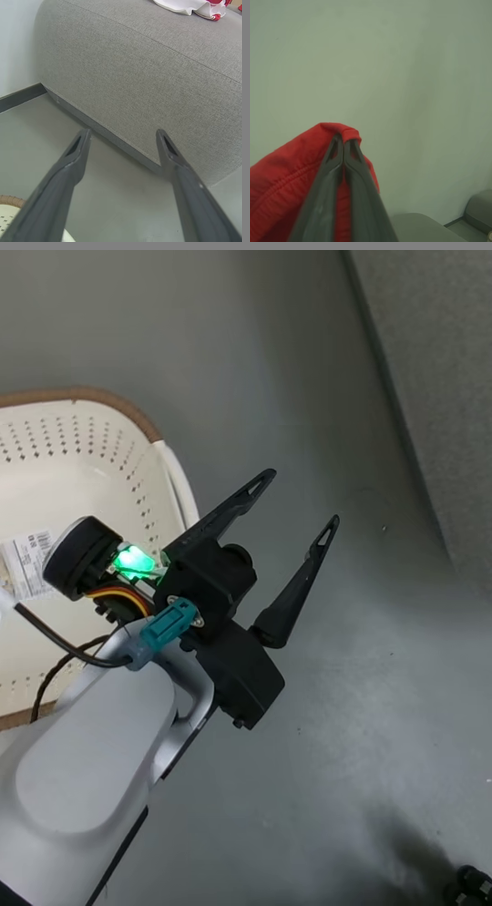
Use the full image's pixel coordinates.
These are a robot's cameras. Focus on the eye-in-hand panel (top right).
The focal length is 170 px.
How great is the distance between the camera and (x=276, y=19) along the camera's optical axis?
13.02 inches

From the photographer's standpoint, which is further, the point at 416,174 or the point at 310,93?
the point at 416,174

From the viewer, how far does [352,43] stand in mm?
439

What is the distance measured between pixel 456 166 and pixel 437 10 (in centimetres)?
72.8

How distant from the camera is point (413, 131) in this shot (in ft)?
2.18

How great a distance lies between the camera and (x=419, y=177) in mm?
748

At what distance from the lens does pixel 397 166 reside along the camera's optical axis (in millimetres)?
655

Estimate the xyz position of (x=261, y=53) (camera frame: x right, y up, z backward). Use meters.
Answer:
(-0.227, 0.141, -0.329)

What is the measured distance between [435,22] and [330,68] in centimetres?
39.6

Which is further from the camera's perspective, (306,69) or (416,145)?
(416,145)

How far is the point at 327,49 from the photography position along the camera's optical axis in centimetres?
40.7

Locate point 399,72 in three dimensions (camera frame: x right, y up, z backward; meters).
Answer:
(0.089, 0.155, -0.553)

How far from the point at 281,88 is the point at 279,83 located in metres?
0.01

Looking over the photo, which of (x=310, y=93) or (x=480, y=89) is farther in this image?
(x=480, y=89)

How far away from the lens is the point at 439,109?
28.40 inches

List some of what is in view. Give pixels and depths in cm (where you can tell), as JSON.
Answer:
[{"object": "red garment", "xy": [270, 188]}, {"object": "wall", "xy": [270, 67], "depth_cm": 34.6}]

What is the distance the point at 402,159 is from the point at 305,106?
1.400 feet

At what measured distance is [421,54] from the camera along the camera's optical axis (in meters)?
0.59
